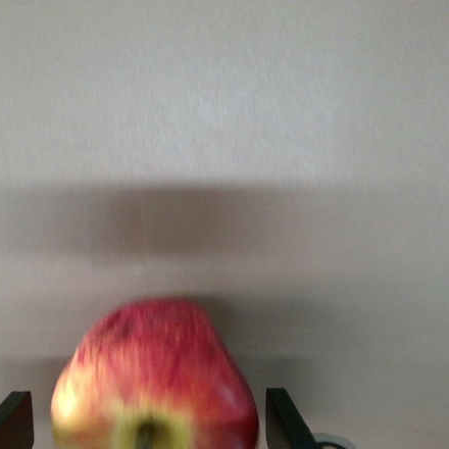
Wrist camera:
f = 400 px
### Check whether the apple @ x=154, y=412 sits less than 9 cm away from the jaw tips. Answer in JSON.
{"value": true}

